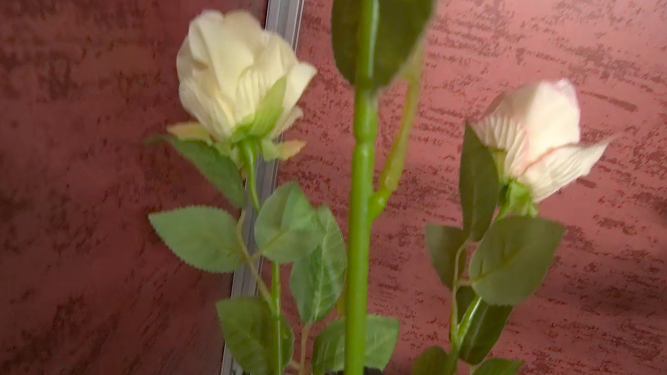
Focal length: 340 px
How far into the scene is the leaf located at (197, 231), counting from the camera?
Approx. 184 millimetres
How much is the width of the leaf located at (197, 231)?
Approx. 37 millimetres
